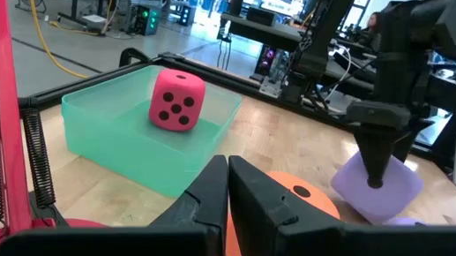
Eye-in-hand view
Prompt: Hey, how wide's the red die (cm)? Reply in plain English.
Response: Looks like 8.1 centimetres.

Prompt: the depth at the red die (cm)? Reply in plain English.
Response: Estimated at 44.6 centimetres.

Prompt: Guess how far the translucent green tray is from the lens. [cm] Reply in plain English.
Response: It's about 32.0 centimetres away.

